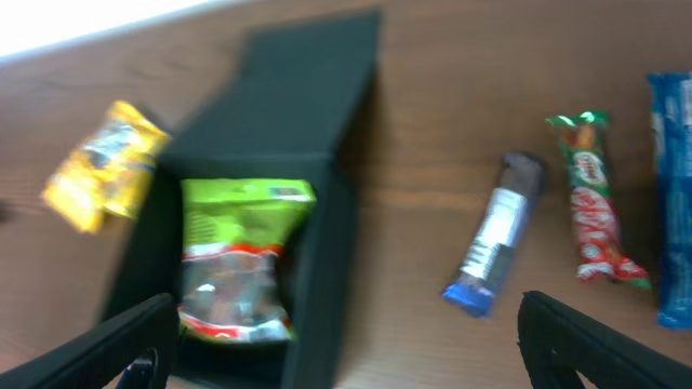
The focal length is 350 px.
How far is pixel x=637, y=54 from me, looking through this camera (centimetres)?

30.5 cm

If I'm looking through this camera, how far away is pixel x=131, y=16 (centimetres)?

60.8 cm

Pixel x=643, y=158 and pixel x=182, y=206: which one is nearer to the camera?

Pixel x=643, y=158

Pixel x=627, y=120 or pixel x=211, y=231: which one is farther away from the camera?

Pixel x=211, y=231

